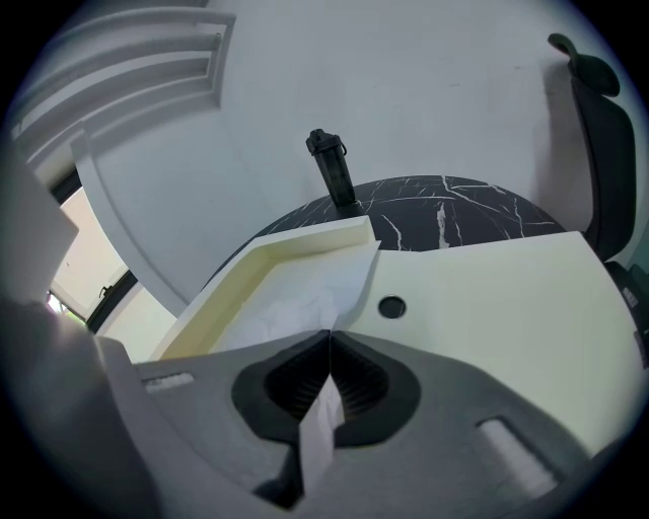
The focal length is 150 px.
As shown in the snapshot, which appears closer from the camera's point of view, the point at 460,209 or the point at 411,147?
the point at 460,209

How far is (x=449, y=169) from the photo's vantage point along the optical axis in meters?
0.478

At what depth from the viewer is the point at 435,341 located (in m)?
0.104

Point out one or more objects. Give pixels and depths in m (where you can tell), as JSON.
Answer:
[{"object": "folder", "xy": [487, 304]}, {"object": "dark bottle", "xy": [332, 172], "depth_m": 0.401}, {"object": "crumpled sheet", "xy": [304, 300]}]

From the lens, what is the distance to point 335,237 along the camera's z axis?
0.205 m

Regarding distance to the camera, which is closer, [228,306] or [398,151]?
[228,306]

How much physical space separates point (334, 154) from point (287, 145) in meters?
0.601

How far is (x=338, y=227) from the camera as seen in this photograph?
19.4 centimetres

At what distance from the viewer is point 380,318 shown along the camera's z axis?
0.141 meters

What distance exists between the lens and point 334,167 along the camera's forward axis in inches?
15.34

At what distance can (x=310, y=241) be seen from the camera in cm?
22.2

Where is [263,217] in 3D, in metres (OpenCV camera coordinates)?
(-0.512, -0.299, 1.162)

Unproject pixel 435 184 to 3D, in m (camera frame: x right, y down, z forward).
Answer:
(0.296, -0.190, 0.348)

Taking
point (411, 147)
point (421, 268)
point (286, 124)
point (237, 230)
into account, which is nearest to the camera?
point (421, 268)

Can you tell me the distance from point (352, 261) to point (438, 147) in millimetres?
641

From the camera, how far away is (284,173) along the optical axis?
91.4 centimetres

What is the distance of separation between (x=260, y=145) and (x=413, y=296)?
1168mm

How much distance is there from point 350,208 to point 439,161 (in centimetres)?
46.4
